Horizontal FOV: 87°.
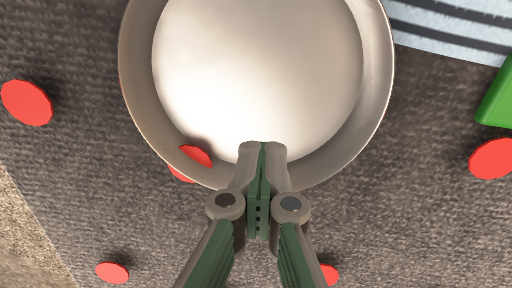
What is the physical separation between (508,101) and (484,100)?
18mm

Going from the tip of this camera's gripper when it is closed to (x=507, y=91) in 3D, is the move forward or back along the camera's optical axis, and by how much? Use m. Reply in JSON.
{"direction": "forward", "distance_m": 0.116}

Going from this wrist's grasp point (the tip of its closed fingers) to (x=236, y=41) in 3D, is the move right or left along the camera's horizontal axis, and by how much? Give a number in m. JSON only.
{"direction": "left", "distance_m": 0.021}

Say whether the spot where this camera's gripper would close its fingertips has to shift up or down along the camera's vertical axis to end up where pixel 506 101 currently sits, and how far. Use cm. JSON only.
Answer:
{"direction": "up", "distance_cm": 5.6}

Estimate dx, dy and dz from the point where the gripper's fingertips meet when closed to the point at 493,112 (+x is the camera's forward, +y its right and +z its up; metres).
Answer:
(0.126, 0.228, 0.046)

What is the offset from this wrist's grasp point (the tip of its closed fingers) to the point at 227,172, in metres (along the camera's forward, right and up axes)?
(0.180, -0.036, -0.018)

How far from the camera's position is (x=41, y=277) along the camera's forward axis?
1717 millimetres

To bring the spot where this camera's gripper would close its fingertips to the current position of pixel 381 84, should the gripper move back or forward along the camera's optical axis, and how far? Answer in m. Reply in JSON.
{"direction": "forward", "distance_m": 0.104}

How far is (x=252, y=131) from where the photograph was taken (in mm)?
304

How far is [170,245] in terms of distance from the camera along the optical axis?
41.4 cm

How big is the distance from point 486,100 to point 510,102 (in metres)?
0.018

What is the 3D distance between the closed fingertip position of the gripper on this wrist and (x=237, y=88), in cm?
16.3

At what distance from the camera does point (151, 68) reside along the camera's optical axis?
0.274m

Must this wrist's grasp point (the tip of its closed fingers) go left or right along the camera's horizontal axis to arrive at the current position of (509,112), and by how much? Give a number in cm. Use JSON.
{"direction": "right", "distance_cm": 24.2}

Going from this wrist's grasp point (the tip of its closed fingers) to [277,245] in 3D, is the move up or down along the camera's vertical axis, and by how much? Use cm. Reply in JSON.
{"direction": "down", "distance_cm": 2.3}

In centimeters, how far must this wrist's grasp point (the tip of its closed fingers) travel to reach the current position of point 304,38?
16.8

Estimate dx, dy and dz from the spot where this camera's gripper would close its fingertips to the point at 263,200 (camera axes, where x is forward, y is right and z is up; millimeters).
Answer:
(-31, 0, -6)

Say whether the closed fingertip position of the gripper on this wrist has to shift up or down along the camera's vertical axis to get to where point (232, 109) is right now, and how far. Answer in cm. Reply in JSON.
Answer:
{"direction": "up", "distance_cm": 5.3}

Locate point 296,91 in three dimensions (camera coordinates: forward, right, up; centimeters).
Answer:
(27.8, 4.2, 5.4)

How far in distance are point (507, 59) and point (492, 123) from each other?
0.199ft
